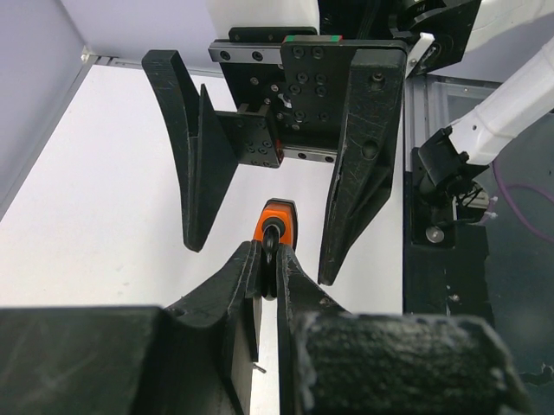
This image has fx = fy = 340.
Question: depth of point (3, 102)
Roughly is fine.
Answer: 61 centimeters

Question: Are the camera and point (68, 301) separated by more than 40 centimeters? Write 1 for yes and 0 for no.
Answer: 1

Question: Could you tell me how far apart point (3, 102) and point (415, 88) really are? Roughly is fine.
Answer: 80 centimeters

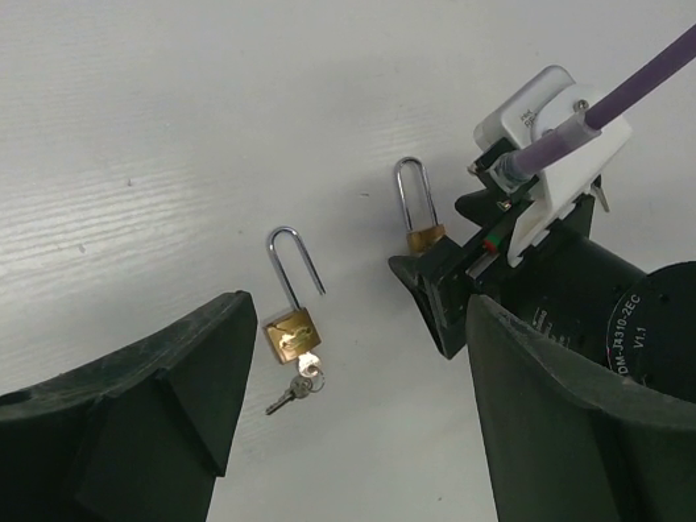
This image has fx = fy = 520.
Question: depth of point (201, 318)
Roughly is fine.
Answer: 12 centimeters

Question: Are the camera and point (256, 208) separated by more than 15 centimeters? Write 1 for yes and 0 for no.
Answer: 1

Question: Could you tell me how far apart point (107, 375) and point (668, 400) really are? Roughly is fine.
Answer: 9 centimeters

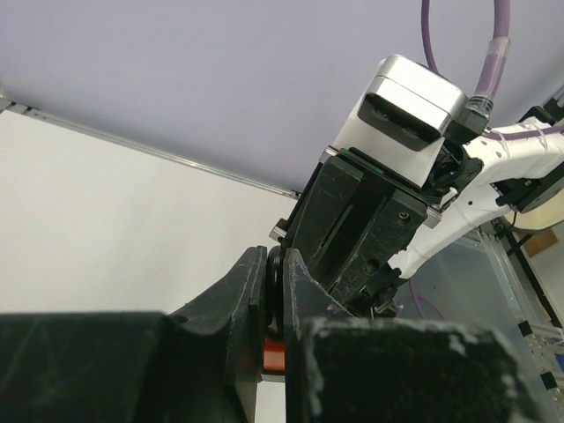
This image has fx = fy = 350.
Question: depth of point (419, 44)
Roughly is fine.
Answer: 60 centimeters

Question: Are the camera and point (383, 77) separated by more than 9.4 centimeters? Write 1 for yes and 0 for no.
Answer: 1

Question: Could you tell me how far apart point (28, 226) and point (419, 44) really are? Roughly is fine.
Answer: 72 centimeters

